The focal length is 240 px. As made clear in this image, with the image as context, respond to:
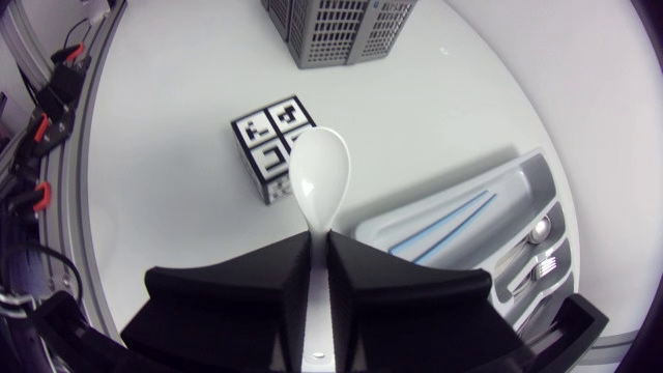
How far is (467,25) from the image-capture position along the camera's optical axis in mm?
476

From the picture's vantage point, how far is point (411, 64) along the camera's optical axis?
33.0 cm

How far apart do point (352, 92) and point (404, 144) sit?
3.57 inches

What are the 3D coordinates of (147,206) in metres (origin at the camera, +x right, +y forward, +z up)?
(-0.176, 0.190, -0.032)

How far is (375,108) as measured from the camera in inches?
10.98

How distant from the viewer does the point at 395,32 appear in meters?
0.267

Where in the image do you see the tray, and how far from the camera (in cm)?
(477, 207), 25.5 cm

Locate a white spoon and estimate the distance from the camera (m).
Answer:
(318, 170), 0.100 m

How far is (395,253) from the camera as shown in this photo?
214 millimetres

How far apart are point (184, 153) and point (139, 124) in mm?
86

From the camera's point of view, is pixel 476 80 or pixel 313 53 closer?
pixel 313 53

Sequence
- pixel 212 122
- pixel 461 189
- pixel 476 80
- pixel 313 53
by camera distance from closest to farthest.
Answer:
pixel 461 189, pixel 212 122, pixel 313 53, pixel 476 80

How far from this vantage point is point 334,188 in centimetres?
10.0

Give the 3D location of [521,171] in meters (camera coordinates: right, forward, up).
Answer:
(0.341, 0.296, 0.005)

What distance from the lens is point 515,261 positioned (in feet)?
0.771

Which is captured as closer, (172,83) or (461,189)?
(461,189)

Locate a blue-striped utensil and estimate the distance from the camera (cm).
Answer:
(437,223), 23.6 cm

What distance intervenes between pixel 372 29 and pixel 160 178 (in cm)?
29.5

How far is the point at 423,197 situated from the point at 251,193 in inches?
7.21

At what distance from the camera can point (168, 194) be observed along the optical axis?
7.83 inches
